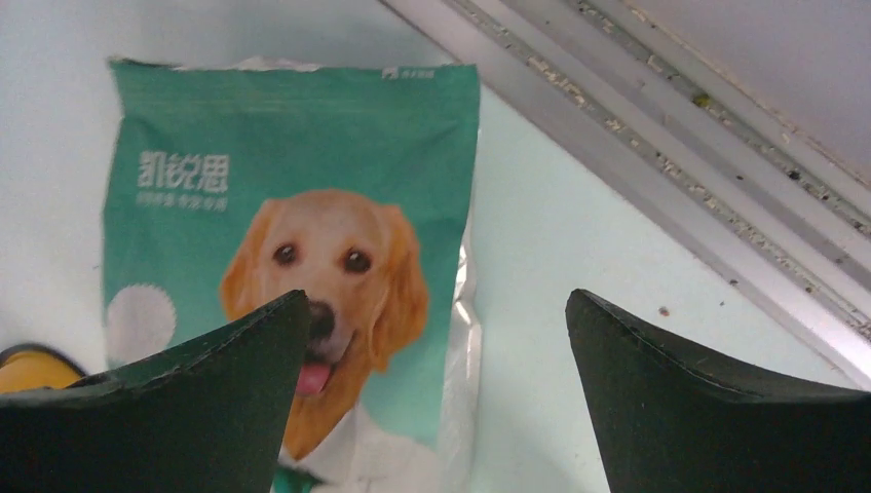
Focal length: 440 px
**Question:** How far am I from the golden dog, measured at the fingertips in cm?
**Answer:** The separation between the fingertips and the golden dog measures 8.5 cm.

